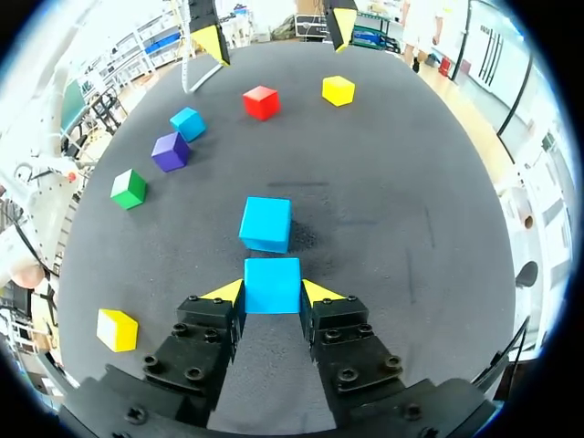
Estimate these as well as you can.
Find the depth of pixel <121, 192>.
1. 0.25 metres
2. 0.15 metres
2
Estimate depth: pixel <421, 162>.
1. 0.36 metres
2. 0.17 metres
2
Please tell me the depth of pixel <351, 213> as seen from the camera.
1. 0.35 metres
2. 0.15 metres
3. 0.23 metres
2
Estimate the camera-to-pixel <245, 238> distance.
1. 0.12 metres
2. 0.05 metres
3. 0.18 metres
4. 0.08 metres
1
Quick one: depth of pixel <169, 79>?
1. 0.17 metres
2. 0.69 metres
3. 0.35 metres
3
